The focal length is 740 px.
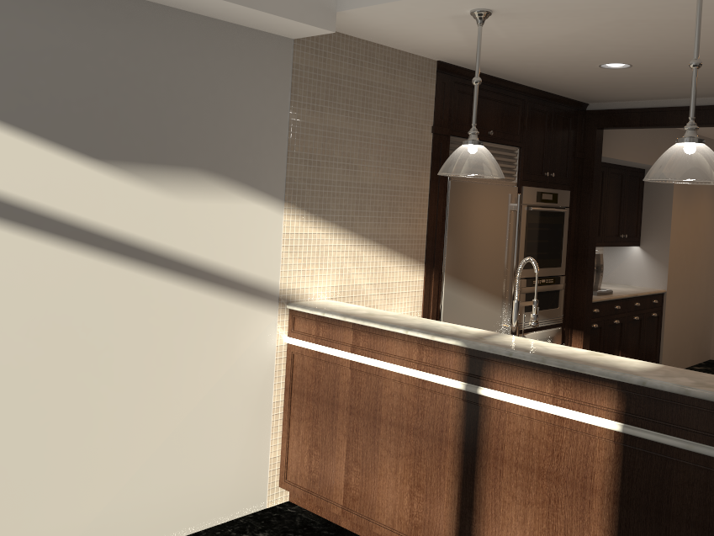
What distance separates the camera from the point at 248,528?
379cm

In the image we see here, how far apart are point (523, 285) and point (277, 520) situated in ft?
9.02

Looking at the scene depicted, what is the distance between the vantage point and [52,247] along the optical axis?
299 cm

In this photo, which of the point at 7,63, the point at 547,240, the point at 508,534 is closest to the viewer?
the point at 7,63

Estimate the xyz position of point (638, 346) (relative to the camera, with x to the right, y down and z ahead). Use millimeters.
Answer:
(2799, 768, 7564)

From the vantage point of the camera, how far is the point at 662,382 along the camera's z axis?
2.69 m

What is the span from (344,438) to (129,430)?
1.04 meters

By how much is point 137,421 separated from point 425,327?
1.38m

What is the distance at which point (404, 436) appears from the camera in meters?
3.51

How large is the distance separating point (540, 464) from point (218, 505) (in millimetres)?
1662

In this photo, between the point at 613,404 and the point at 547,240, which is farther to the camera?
the point at 547,240

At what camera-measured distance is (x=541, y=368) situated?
3013 millimetres

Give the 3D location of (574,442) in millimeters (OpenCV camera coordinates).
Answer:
(835, 664, 2942)

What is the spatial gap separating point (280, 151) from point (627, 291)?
4850 millimetres

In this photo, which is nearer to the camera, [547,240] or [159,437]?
[159,437]

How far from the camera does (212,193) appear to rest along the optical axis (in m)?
3.55

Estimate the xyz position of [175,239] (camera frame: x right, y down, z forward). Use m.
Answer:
(-0.84, -0.13, 3.42)

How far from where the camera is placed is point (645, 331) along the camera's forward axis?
763cm

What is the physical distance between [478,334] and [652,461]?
91 cm

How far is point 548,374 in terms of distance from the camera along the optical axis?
2.99 meters

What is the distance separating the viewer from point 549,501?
3023 mm

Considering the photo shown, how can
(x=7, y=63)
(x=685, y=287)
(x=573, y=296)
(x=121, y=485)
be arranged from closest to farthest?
1. (x=7, y=63)
2. (x=121, y=485)
3. (x=573, y=296)
4. (x=685, y=287)

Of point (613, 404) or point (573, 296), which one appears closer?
point (613, 404)
